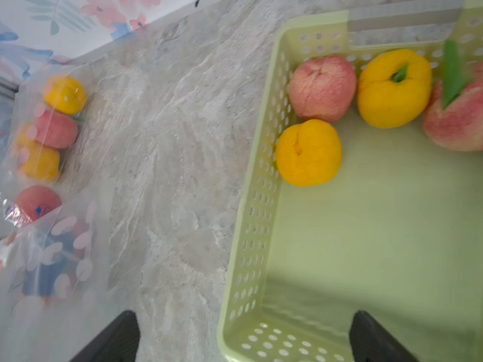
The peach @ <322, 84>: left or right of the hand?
I'd say right.
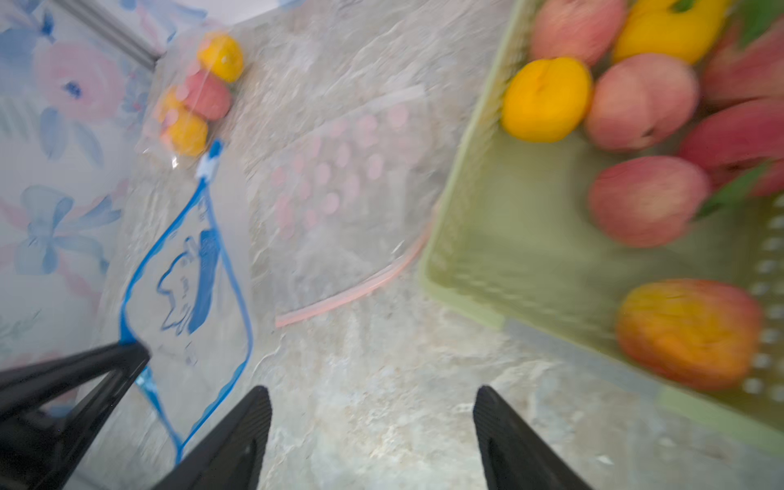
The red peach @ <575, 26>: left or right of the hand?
I'd say right.
